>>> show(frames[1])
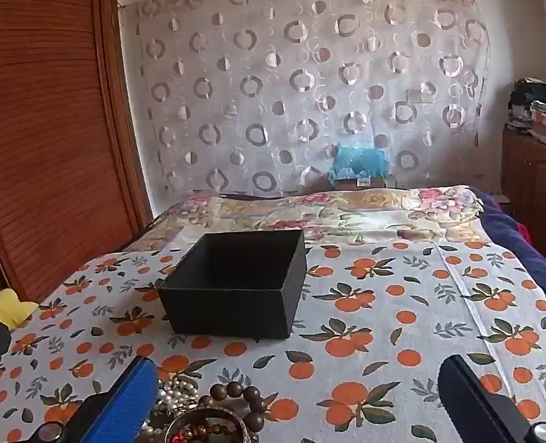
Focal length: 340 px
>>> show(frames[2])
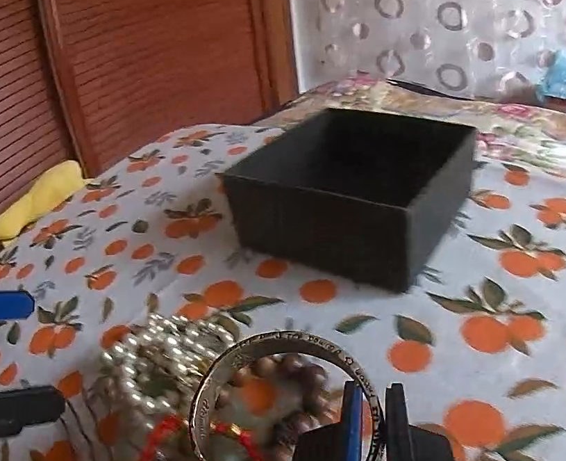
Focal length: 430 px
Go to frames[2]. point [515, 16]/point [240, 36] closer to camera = point [240, 36]
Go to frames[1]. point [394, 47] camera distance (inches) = 71
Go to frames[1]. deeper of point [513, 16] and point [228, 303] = point [513, 16]
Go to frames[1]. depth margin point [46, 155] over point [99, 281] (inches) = 19
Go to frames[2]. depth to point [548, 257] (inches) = 9
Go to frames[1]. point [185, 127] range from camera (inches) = 88
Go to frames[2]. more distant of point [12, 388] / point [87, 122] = point [87, 122]
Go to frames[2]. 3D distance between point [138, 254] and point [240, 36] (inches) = 45
